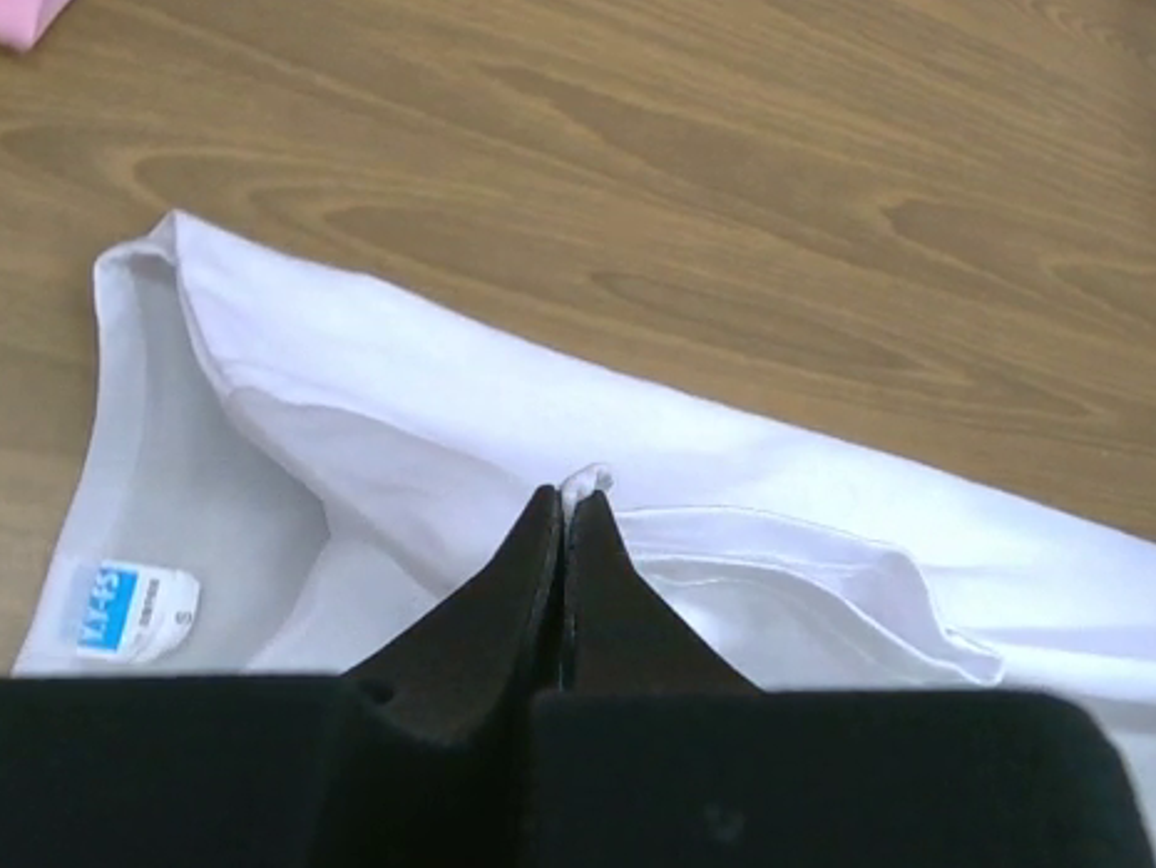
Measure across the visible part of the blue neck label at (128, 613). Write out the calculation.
Real span: about 2.7 cm
Endpoints: (84, 606), (192, 624)
Span in the image = sqrt((192 - 84)^2 + (624 - 606)^2) = 109 px
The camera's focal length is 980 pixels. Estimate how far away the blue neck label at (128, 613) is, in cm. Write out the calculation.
Distance = focal length * real span / span in the image = 980 * 2.7 / 109 = 24.3 cm
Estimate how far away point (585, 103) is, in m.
0.375
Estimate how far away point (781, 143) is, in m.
0.418
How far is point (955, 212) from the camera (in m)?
0.457
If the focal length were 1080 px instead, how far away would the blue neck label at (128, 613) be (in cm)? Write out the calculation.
Distance = focal length * real span / span in the image = 1080 * 2.7 / 109 = 26.8 cm
